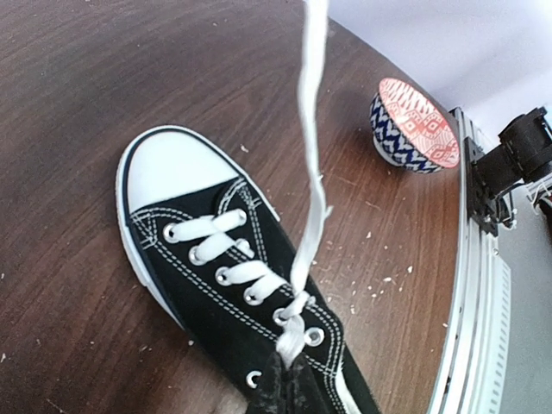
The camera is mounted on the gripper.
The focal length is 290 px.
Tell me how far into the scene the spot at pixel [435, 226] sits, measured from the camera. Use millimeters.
290

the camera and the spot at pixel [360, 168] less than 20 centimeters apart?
No

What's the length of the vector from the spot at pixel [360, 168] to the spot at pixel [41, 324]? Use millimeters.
284

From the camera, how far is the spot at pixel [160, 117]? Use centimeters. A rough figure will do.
21

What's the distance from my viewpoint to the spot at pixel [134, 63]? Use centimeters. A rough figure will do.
22

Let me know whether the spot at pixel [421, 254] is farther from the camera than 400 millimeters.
No

